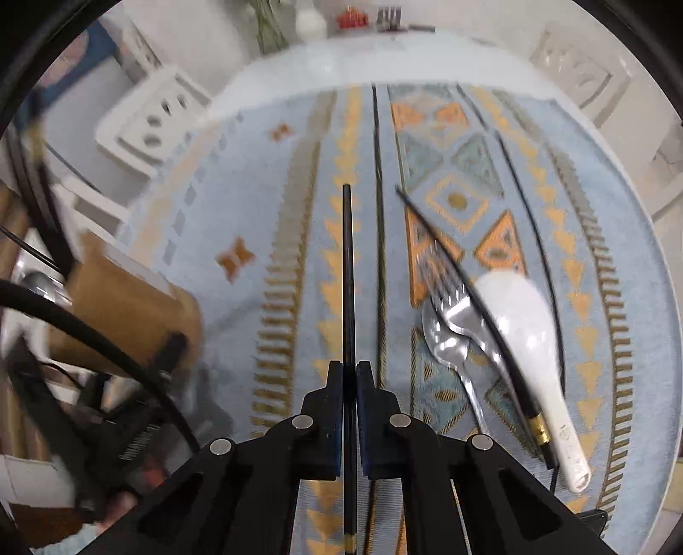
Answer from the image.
Need depth of the metal spoon @ x=444, y=341 from the camera.
a: 16 cm
b: 10 cm
c: 26 cm
d: 41 cm
Answer: a
Need depth of the fork @ x=456, y=308 from the camera.
a: 17 cm
b: 31 cm
c: 58 cm
Answer: a
Need depth of the holder @ x=124, y=316 from the camera.
a: 13 cm
b: 6 cm
Answer: a
Need depth of the surface at x=141, y=153 from the camera.
a: 78 cm
b: 38 cm
c: 54 cm
d: 26 cm
Answer: b
Need depth of the white soup spoon @ x=525, y=333 from the camera.
a: 4 cm
b: 14 cm
c: 7 cm
d: 2 cm
Answer: b
Need depth of the surface at x=486, y=290 from the camera.
a: 25 cm
b: 16 cm
Answer: b
What is the depth value of the surface at x=229, y=288?
a: 80 cm
b: 41 cm
c: 21 cm
Answer: c
